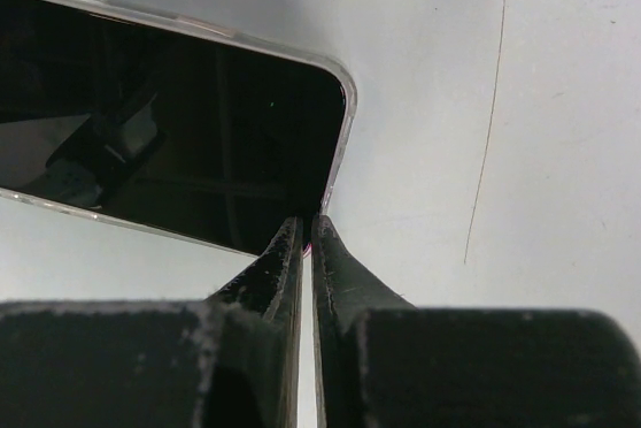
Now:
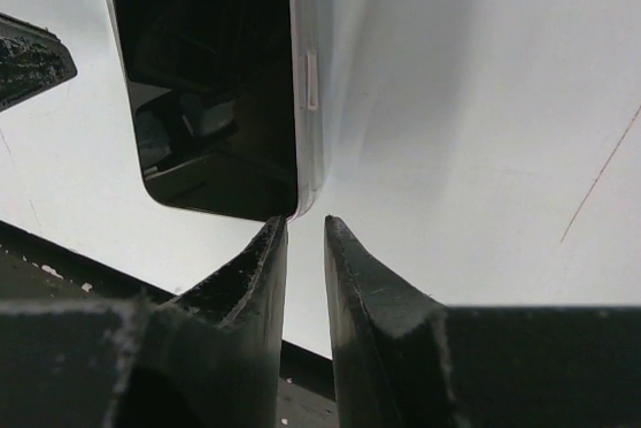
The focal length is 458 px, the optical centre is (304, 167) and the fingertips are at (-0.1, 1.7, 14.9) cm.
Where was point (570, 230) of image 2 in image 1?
[471, 255]
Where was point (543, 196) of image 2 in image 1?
[440, 232]
